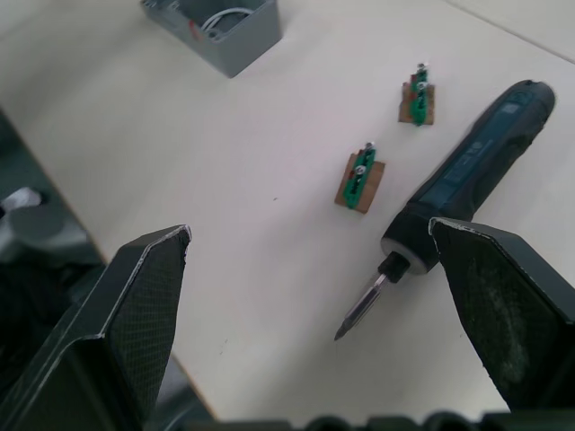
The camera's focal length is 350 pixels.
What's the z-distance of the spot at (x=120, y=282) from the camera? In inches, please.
Roughly 2.6 in.
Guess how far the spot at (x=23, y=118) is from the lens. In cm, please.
36.6 cm from the camera.
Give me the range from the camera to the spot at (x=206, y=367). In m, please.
It's about 0.234 m away.
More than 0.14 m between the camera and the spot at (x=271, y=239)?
yes
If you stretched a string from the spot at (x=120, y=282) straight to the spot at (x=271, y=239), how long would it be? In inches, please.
Approximately 7.7 in.
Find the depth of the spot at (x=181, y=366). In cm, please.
Roughly 23.8 cm from the viewpoint.
